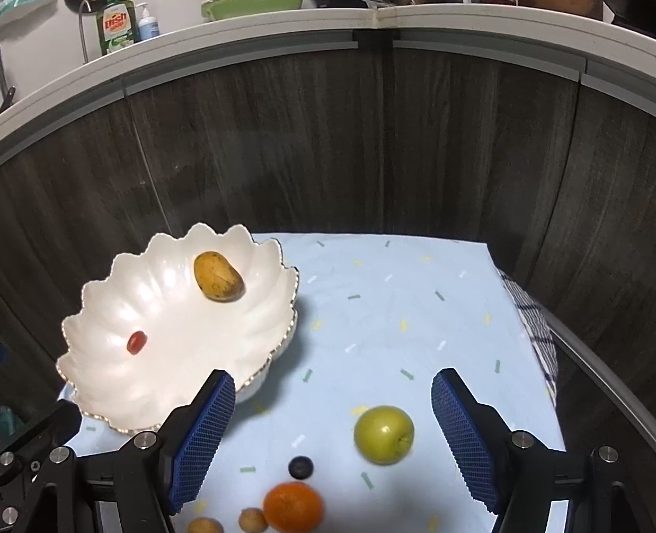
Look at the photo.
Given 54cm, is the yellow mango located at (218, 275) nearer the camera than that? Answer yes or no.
Yes
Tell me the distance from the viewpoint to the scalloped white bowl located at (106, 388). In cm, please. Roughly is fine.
27cm
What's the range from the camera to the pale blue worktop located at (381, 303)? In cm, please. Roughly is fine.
37cm
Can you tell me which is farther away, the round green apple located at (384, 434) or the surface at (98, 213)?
The surface at (98, 213)
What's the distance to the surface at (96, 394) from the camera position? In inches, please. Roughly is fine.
10in
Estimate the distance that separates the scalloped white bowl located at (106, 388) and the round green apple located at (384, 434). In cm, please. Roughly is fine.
29cm
